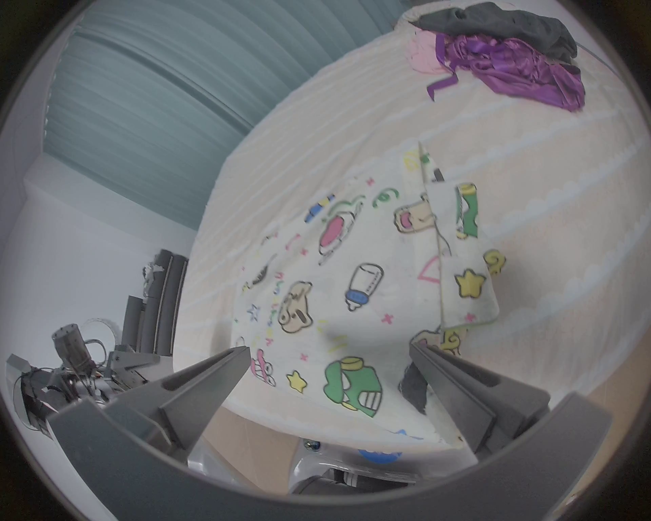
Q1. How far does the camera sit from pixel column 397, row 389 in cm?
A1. ~9.0 cm

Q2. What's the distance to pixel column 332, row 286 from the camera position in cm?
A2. ~14.1 cm

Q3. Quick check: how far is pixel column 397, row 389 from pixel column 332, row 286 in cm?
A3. ~8.7 cm

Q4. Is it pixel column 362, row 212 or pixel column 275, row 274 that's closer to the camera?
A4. pixel column 362, row 212

